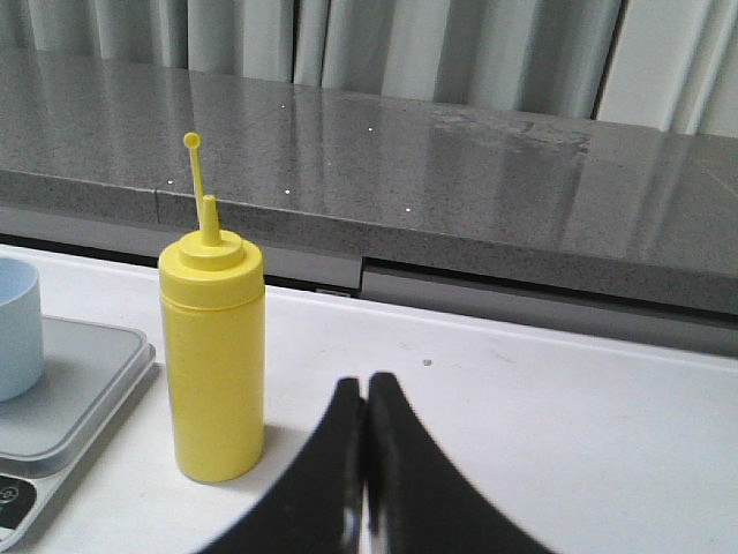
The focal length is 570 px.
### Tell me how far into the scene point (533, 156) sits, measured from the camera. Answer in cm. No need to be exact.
84 centimeters

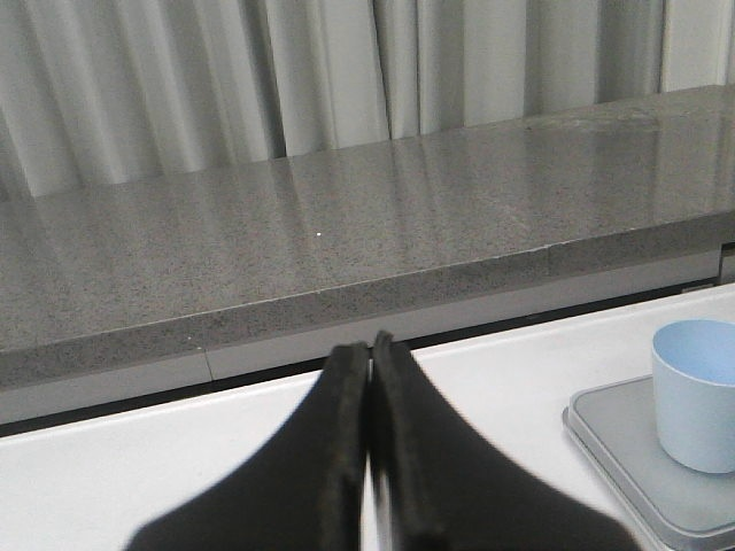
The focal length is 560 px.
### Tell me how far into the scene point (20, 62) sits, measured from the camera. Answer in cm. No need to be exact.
101 centimeters

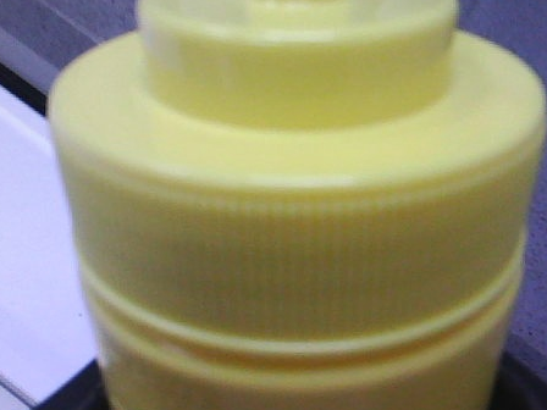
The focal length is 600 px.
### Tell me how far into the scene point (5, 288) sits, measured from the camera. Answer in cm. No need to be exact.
34 centimeters

